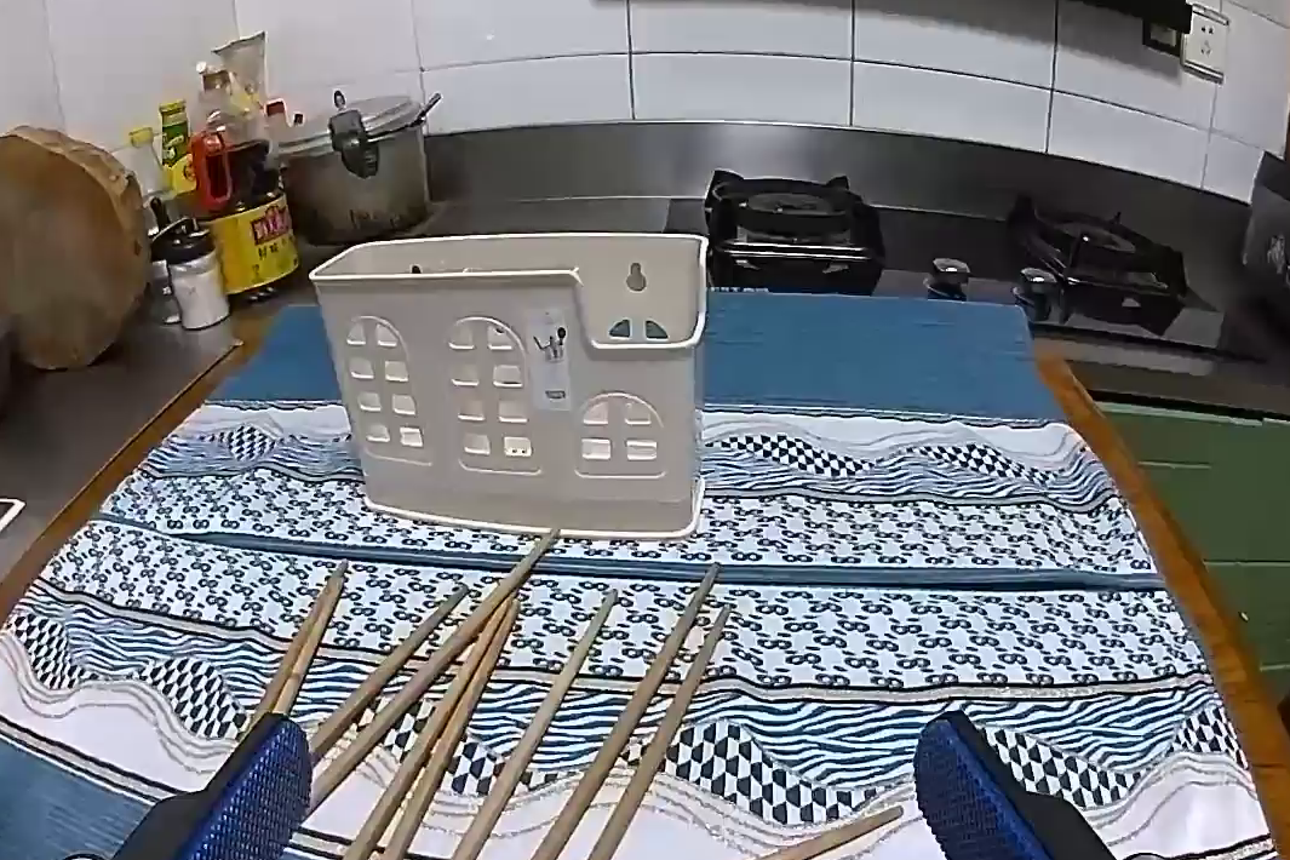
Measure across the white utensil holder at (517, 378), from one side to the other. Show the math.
Actual size ≈ 15.7 cm
Opposite edges: (509, 235), (509, 529)
Apparent size = 529 − 235 = 294 px
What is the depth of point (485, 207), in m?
1.059
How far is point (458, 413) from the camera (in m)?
0.366
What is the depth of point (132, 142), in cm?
71.7
